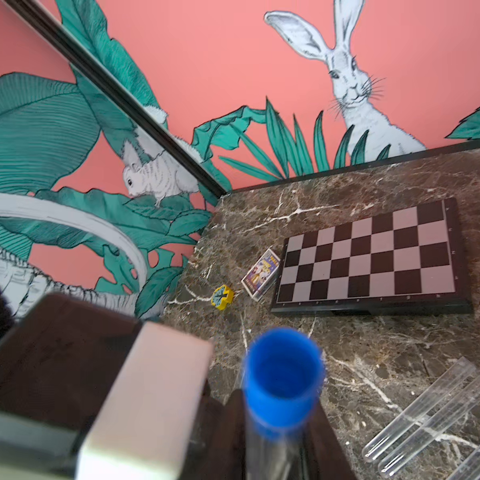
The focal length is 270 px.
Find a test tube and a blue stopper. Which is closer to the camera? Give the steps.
Test tube: at (462, 369), depth ≈ 28.7 cm
Blue stopper: at (300, 375), depth ≈ 5.8 cm
Depths: 5.8 < 28.7
Closer to the camera: blue stopper
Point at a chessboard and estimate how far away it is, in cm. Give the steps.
Location: (385, 264)
Opposite edges: (282, 261), (464, 255)
Size in the image = √((464 - 282)² + (261 - 255)²) = 182 px
Real size ≈ 27.3 cm
Distance = focal length · real size / size in the image = 270 · 27.3 / 182 = 40.5 cm
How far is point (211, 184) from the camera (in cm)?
87.3
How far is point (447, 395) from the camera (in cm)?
28.8
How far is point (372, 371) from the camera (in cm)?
34.4
